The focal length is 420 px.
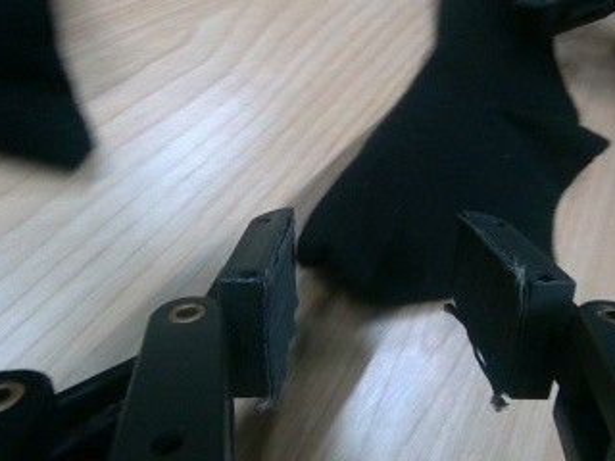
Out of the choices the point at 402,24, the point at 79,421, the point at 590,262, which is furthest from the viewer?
the point at 402,24

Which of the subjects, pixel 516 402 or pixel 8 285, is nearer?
pixel 8 285

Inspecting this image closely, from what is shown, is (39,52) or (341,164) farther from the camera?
(341,164)

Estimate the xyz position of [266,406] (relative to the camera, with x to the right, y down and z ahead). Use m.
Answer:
(-0.010, 0.045, 0.107)

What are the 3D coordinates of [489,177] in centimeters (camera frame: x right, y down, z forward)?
(7.3, -2.1, 16.1)

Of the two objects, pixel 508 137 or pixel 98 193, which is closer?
pixel 98 193

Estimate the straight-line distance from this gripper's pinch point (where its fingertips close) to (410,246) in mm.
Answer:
22

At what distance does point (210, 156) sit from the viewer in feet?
0.445

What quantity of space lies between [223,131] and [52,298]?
7.0 cm

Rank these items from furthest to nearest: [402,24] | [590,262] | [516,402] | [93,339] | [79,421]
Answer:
1. [402,24]
2. [590,262]
3. [516,402]
4. [93,339]
5. [79,421]

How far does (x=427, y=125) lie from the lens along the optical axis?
0.167 meters

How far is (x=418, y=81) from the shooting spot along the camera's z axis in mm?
181

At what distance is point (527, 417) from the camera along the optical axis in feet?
0.406

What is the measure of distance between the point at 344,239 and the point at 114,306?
6.3 cm

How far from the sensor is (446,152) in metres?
0.161

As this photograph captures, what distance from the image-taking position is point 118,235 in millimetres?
116

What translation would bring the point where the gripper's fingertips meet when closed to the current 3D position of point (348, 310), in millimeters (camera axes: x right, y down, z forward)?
(-6, 16, 12)

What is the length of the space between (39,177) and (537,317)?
125 mm

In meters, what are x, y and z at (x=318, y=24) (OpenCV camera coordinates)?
(0.005, -0.089, 0.180)

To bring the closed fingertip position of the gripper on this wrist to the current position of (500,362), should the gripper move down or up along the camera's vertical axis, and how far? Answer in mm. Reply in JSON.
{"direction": "down", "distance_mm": 17}

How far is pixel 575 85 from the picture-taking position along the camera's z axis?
220mm

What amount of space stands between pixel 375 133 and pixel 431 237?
0.050 meters

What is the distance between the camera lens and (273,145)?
0.473 feet

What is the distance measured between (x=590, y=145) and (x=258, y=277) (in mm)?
198

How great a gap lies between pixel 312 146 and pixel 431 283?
0.063m

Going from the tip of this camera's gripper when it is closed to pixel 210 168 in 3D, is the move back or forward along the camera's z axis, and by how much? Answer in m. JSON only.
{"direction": "forward", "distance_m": 0.021}

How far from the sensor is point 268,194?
13.5 cm
